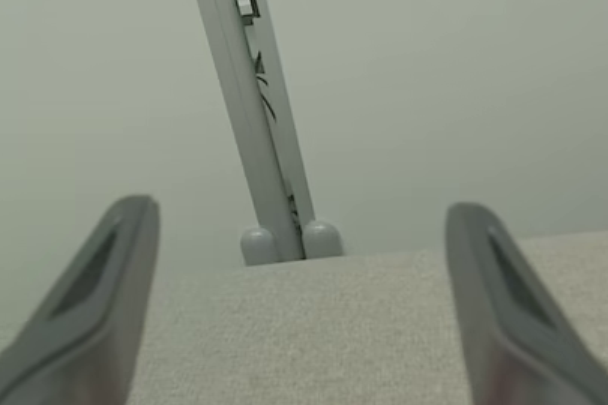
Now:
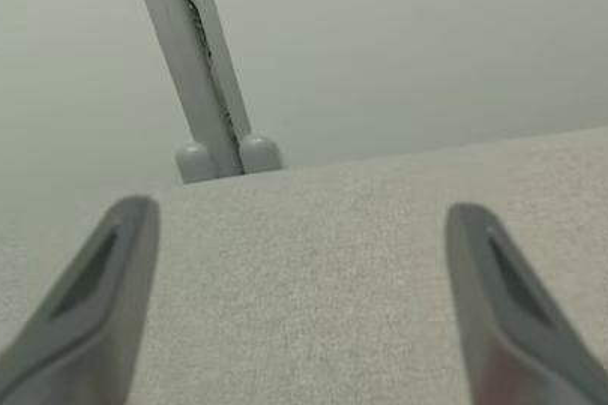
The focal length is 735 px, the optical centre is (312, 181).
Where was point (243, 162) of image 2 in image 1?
[305, 248]
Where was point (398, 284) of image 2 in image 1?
hidden
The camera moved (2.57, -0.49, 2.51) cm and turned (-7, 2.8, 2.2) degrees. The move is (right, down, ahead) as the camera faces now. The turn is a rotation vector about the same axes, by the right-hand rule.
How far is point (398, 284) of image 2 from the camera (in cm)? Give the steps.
In image 1: hidden, so can't triangulate
Depth ≈ 31.5 cm
